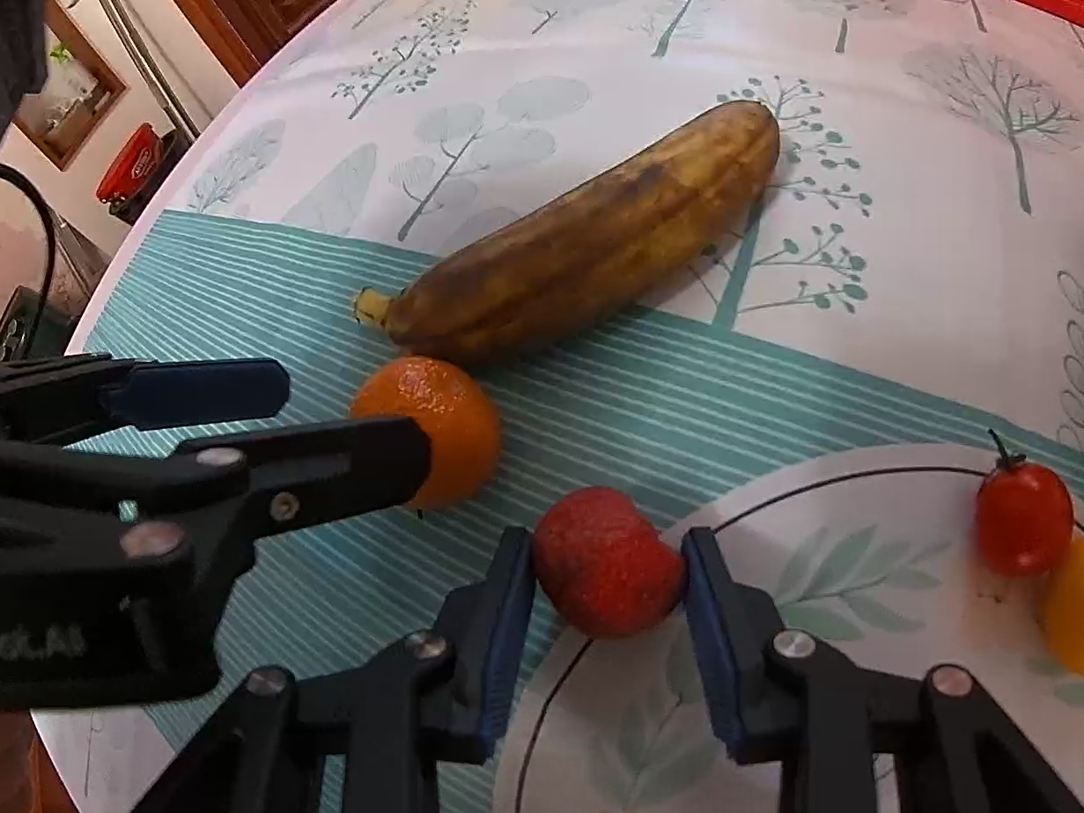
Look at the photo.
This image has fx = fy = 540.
From the camera's view, is it untrue that the red strawberry at pixel [605, 558] is not to the left of the cherry tomato at pixel [1024, 517]? Answer: yes
Suppose the image is mirrored across its vertical midline. Is the cherry tomato at pixel [1024, 517] then left or right of centre? Answer: left
